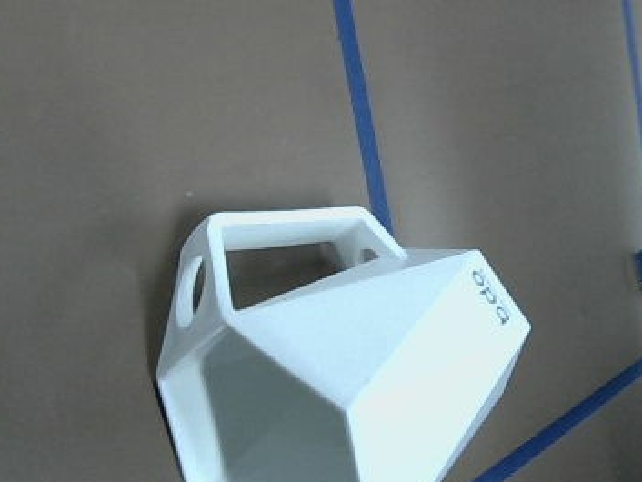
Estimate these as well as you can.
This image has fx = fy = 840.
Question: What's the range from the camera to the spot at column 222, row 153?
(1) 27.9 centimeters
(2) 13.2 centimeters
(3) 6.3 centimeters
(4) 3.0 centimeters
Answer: 1

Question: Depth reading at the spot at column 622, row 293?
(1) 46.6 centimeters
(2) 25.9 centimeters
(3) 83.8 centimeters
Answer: 1

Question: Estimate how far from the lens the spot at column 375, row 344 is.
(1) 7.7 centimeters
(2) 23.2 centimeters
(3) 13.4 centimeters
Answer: 2

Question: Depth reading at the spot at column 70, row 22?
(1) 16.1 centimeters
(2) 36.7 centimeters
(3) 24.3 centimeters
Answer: 3

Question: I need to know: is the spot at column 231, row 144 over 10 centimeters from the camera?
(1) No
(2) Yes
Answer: 2

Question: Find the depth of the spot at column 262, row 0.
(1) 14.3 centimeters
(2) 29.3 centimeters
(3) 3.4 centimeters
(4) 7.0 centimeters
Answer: 2

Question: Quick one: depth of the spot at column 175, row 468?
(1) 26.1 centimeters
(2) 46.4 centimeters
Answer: 1

